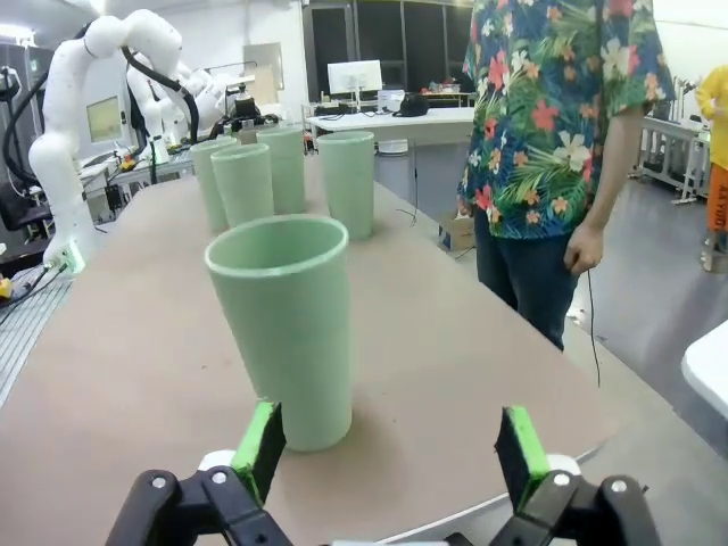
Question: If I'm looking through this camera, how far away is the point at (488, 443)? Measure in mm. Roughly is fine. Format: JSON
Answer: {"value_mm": 285}

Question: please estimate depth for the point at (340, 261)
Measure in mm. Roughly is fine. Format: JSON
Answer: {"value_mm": 235}

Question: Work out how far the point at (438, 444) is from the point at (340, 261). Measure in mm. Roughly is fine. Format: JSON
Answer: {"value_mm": 161}

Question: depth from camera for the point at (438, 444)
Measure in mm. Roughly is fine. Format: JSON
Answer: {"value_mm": 290}

